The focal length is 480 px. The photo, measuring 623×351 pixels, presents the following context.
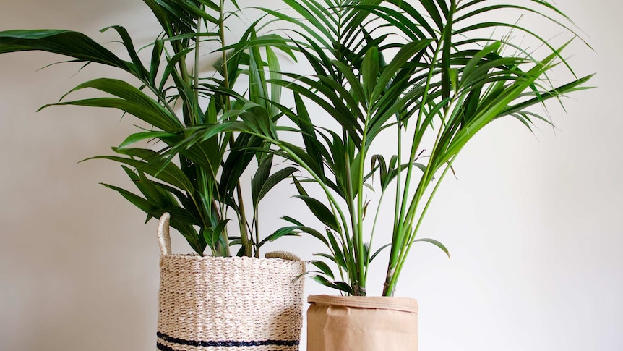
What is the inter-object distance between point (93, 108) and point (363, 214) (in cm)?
86

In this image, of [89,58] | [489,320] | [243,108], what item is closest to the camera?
[243,108]

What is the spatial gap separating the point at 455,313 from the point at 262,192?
24.7 inches

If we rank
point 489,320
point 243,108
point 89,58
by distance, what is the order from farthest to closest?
point 489,320
point 89,58
point 243,108

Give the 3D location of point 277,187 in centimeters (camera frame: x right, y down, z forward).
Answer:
(-9, 3, 133)

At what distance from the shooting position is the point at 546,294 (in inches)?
49.2

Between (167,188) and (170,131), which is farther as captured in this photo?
(167,188)

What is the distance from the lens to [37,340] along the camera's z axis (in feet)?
4.33

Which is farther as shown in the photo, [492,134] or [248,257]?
[492,134]

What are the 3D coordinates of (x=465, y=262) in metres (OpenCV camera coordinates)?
(0.41, 0.23, 1.28)

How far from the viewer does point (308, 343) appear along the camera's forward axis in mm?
875

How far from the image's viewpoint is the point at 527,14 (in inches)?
52.7

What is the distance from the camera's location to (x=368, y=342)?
79 cm

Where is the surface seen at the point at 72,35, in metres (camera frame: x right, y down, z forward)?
(-0.41, -0.24, 0.83)

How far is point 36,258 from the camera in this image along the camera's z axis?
1338 mm

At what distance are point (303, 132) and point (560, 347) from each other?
906 mm

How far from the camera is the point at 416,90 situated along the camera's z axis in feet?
2.94

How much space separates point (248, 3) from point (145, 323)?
0.94 meters

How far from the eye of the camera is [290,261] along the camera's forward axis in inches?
38.0

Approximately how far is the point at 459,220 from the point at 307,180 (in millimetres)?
489

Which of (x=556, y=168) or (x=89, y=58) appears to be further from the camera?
(x=556, y=168)

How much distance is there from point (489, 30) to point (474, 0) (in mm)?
534

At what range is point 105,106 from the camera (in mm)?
811
